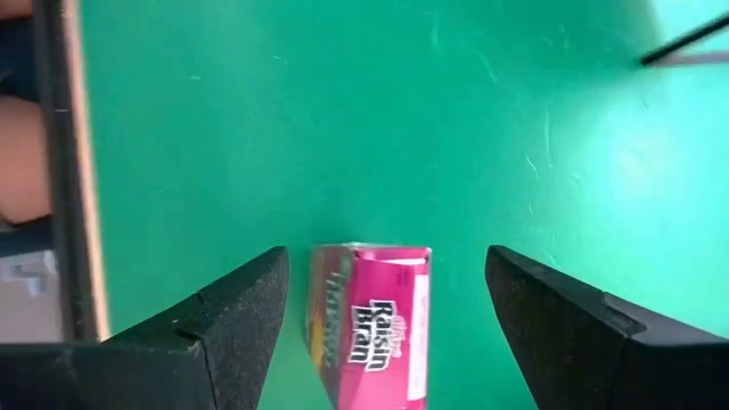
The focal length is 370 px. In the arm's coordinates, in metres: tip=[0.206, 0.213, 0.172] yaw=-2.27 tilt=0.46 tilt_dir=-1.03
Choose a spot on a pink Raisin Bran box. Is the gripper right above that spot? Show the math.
Pink Raisin Bran box: at (370, 278)
Going straight down, the gripper lands at: (367, 253)
Offset right in the image ≈ 0.001 m
Offset up in the image ≈ -0.011 m
Image right, in the arm's axes = (cos(yaw), sin(yaw)) = (cos(-2.27), sin(-2.27)) = (-0.644, -0.765)
Image up, in the arm's axes = (-sin(yaw), cos(yaw)) = (0.765, -0.644)
Move = offset right × image right + offset up × image up = 0.001 × (-0.644, -0.765) + (-0.011) × (0.765, -0.644) = (-0.009, 0.006) m
Goal = tip + move = (0.206, 0.213) + (-0.009, 0.006) = (0.197, 0.219) m
Distance to move = √((-0.009)² + 0.006²) = 0.011 m
Lined up (within 0.02 m)? 0.011 < 0.02, so yes
